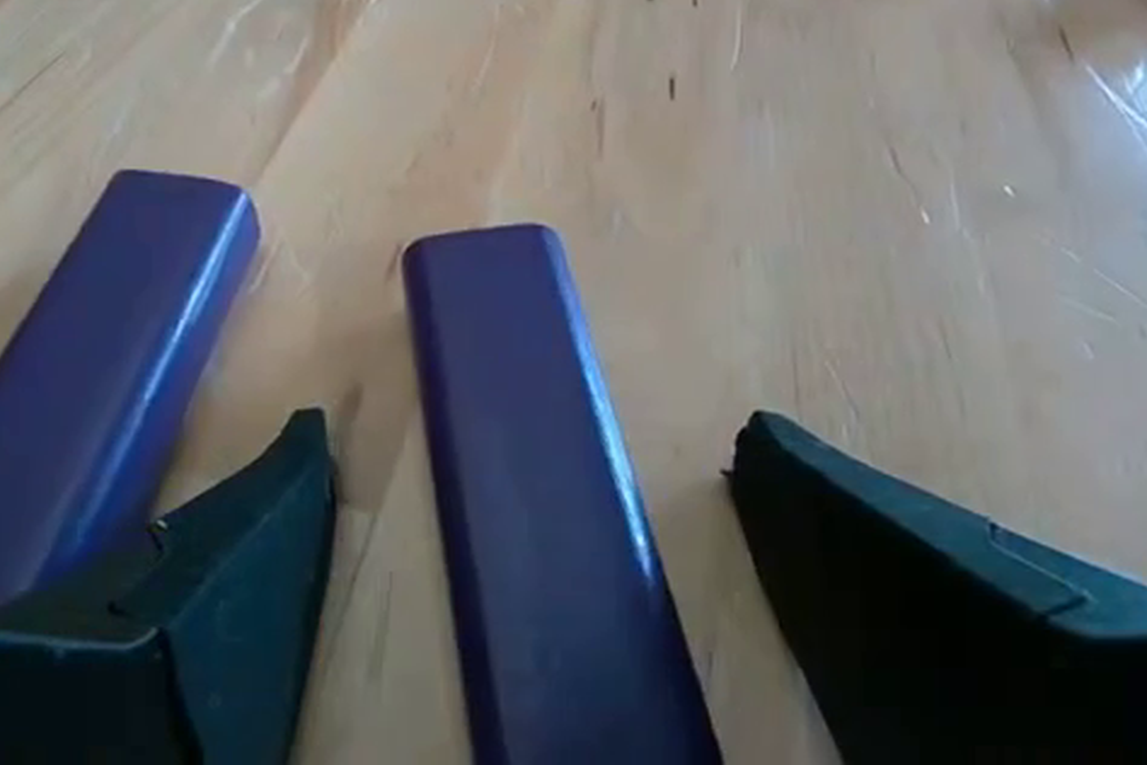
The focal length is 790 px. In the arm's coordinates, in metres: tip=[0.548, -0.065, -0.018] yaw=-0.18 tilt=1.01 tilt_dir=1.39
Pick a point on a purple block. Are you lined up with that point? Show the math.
Purple block: pixel (533, 475)
Going straight down, the gripper lands at: (553, 465)
Offset right in the image ≈ -0.004 m
Offset up in the image ≈ -0.008 m
Image right, in the arm's axes = (cos(yaw), sin(yaw)) = (cos(-0.18), sin(-0.18)) = (0.984, -0.179)
Image up, in the arm's axes = (-sin(yaw), cos(yaw)) = (0.179, 0.984)
Move = offset right * image right + offset up * image up = -0.004 * (0.984, -0.179) + (-0.008) * (0.179, 0.984) = (-0.005, -0.007) m
Target = tip + move = (0.548, -0.065) + (-0.005, -0.007) = (0.543, -0.072) m
Length of the move = sqrt((-0.005)^2 + (-0.007)^2) = 0.009 m
Lined up (within 0.02 m)? 0.009 < 0.02, so yes
